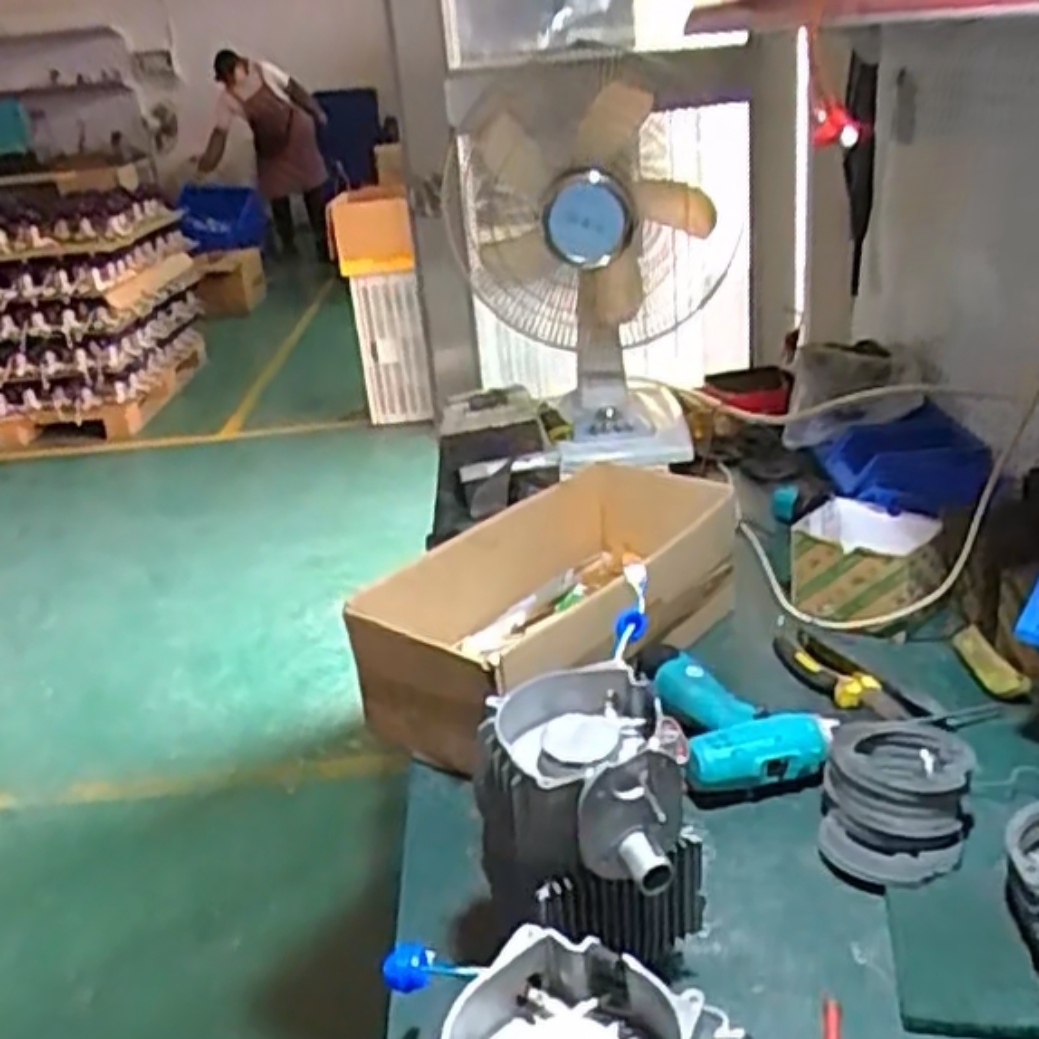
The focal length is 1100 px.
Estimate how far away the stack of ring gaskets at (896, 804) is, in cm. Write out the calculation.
Edge pixels: (896, 721), (896, 886)
Actual span across the view ~ 13.2 cm
Apparent span = 886 - 721 = 165 px
Distance = focal length * actual span / apparent span = 1100 * 13.2 / 165 = 88.0 cm
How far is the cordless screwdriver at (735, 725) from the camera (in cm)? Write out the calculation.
Edge pixels: (639, 663), (829, 749)
Actual span across the view ~ 19.3 cm
Apparent span = sqrt((829 - 639)**2 + (749 - 663)**2) = 209 px
Distance = focal length * actual span / apparent span = 1100 * 19.3 / 209 = 101.6 cm
